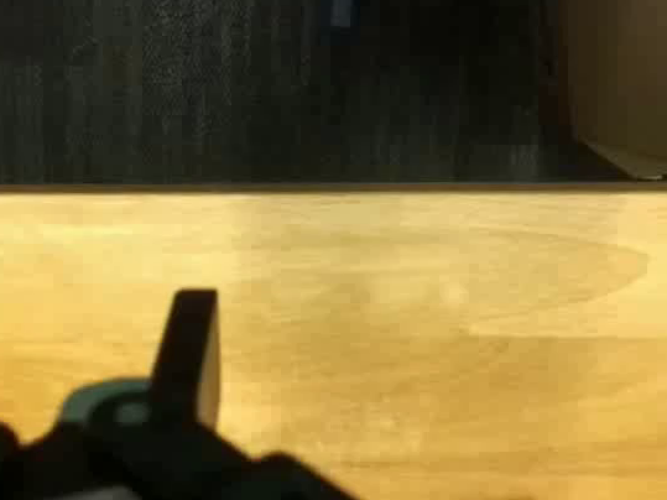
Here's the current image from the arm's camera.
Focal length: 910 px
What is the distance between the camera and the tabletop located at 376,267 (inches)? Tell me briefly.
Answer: Somewhere near 16.9 inches.
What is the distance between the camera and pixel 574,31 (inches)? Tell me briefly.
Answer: Somewhere near 34.0 inches.
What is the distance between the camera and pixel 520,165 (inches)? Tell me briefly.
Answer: Somewhere near 44.7 inches.
